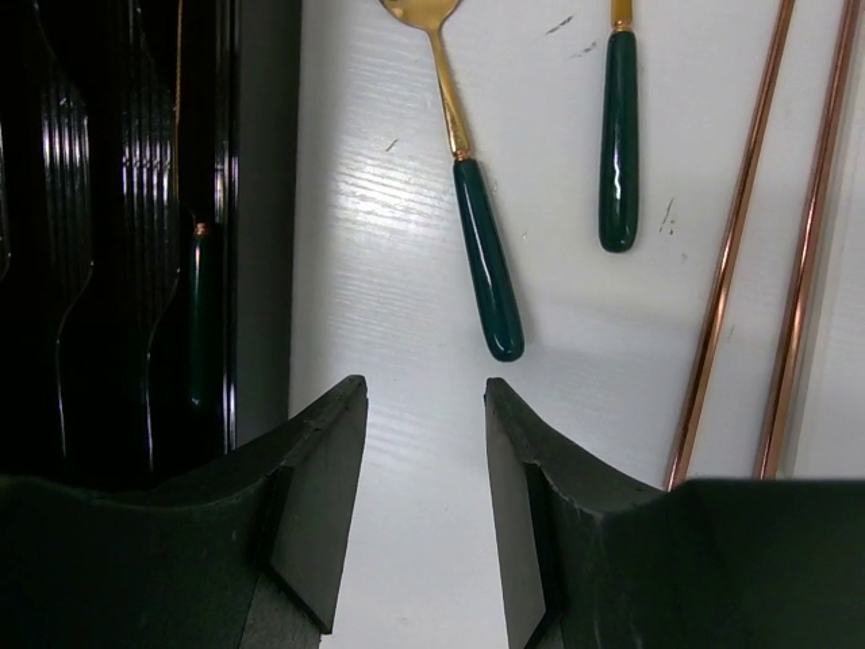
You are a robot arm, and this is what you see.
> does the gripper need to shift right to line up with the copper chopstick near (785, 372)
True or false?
true
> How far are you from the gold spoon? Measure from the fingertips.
roughly 92 millimeters
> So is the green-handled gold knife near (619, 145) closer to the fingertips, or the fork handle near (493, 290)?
the fork handle
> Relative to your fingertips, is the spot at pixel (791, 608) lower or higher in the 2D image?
lower
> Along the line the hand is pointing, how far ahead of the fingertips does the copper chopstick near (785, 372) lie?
roughly 40 millimeters
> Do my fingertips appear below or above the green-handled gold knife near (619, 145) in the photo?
below
